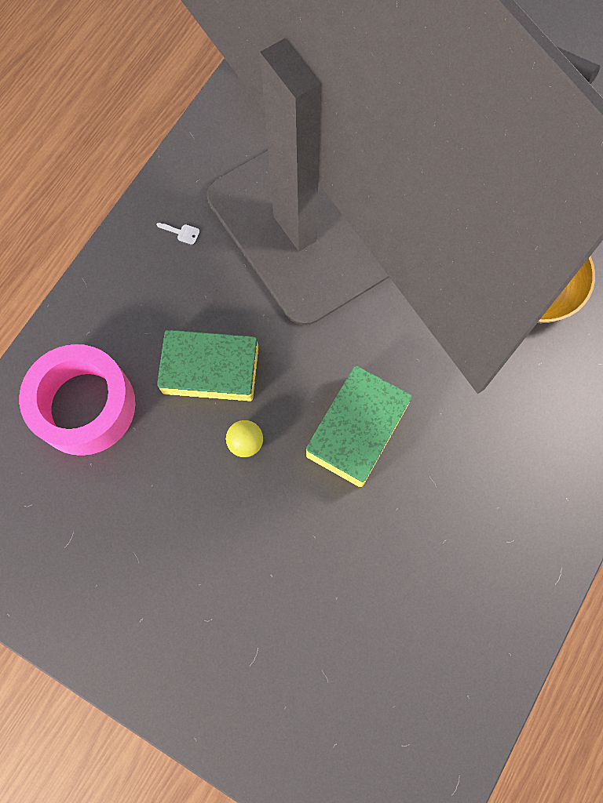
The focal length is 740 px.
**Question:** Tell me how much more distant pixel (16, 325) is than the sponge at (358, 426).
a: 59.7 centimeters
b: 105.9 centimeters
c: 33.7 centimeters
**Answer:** b

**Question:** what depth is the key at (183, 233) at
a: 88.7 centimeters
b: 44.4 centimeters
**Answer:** a

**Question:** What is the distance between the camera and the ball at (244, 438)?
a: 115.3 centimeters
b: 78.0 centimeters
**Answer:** b

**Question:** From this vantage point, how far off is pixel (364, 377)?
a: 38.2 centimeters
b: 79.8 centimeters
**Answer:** b

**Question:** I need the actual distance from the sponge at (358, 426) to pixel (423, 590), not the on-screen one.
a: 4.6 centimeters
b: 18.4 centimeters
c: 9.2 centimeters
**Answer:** b

